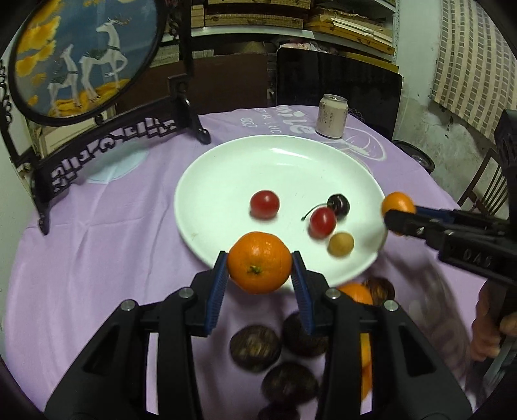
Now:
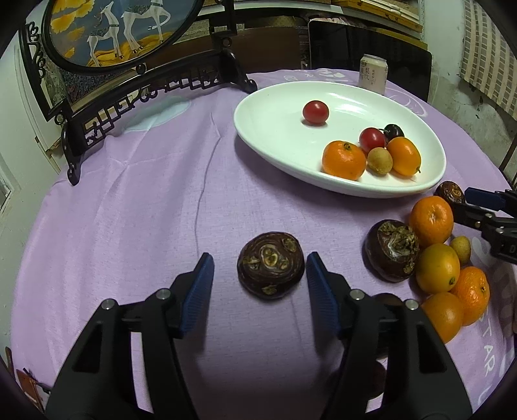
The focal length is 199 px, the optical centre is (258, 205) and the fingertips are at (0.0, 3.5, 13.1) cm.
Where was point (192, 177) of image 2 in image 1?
[141, 256]
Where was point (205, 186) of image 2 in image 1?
[152, 267]
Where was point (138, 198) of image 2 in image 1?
[100, 268]
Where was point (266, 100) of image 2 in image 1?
[212, 164]
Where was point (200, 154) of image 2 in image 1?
[148, 229]
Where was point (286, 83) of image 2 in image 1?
[235, 140]
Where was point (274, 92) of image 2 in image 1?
[221, 153]
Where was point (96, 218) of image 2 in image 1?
[68, 285]
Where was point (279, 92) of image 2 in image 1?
[227, 152]
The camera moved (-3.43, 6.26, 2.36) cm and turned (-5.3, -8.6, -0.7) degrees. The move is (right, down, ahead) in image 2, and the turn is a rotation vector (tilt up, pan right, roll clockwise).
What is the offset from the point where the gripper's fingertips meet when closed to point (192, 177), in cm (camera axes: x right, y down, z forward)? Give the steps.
Match in image 1: (141, 256)
Lens distortion: too large to triangulate
Depth by eye ≈ 18.6 cm
Right of the camera ≈ -6.5 cm
Down from the camera ≈ -2.7 cm
Offset = (right, down, depth) - fingertips = (-6.5, -2.7, 18.6) - (0.0, 3.5, 13.1) = (-6.5, -6.2, 5.5) cm
Is that point where the fingertips would close? no
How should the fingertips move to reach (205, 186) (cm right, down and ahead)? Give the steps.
Match in image 1: (152, 267)
Lens distortion: too large to triangulate
Depth by eye ≈ 17.6 cm
Right of the camera = (x - centre x) × depth / focal length = (205 - 258) × 17.6 / 199 = -4.7 cm
Down from the camera = (y - centre y) × depth / focal length = (186 - 205) × 17.6 / 199 = -1.7 cm
Offset = (right, down, depth) - fingertips = (-4.7, -1.7, 17.6) - (0.0, 3.5, 13.1) = (-4.7, -5.2, 4.5) cm
Is that point where the fingertips would close? no
